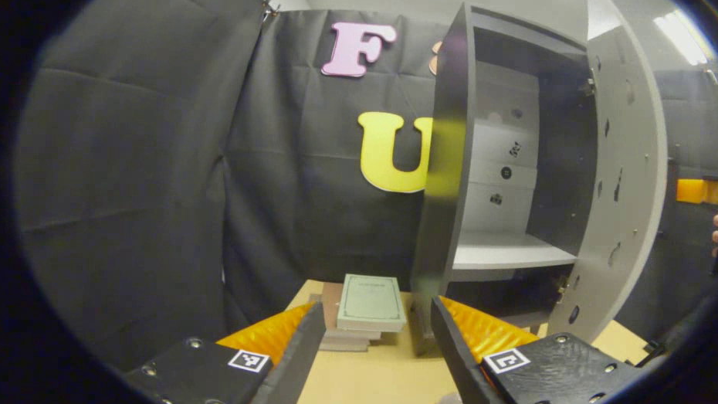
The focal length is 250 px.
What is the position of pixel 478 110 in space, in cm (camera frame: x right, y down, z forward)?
(37.8, -32.7, 66.5)

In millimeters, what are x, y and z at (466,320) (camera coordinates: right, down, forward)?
(61, 81, 119)

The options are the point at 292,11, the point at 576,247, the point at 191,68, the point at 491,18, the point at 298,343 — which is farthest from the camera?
the point at 292,11

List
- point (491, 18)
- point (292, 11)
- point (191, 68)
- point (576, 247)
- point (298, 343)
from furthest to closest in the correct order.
point (292, 11) > point (191, 68) > point (576, 247) > point (491, 18) > point (298, 343)

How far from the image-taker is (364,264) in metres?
0.93

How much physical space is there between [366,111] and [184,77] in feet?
2.23

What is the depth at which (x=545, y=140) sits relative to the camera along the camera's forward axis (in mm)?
613

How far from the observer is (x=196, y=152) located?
67.8 centimetres

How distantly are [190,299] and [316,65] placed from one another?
113.0 cm

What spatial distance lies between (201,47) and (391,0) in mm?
2369

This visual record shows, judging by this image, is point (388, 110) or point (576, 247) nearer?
point (576, 247)

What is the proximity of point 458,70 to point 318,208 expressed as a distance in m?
0.69

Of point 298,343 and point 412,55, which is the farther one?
point 412,55

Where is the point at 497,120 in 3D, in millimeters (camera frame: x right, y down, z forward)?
(447, -291, 664)

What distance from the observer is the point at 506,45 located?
0.43 m

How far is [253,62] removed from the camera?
0.83m

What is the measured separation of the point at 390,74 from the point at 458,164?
0.67 m

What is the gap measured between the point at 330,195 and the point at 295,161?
7.67 inches

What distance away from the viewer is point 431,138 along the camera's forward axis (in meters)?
0.69

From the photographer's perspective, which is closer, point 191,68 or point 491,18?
point 491,18

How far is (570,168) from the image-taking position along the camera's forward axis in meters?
0.49

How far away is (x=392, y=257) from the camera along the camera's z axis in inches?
36.38

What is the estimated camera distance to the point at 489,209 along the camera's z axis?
2.328 ft
